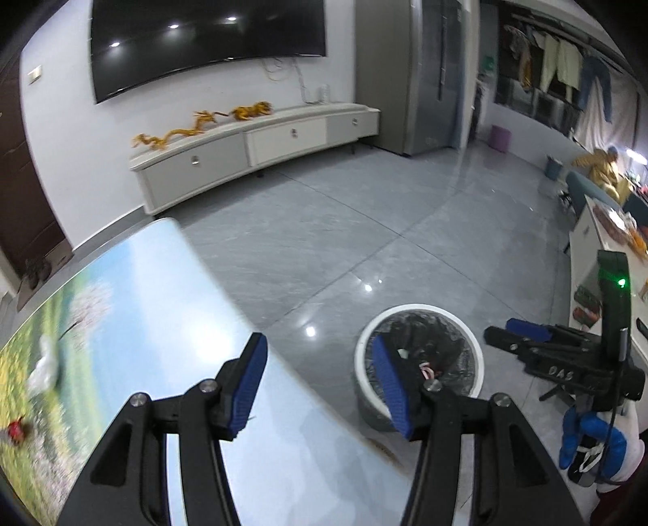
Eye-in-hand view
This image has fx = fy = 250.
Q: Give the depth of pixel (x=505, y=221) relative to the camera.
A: It's roughly 119.4 centimeters from the lens.
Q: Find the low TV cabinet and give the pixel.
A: (x=251, y=149)
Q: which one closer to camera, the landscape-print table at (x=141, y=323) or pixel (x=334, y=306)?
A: The landscape-print table at (x=141, y=323), by the look of it.
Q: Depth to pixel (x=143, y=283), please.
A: About 25.9 centimeters.
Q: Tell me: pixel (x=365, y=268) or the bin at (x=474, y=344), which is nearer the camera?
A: The nearer one is the bin at (x=474, y=344).
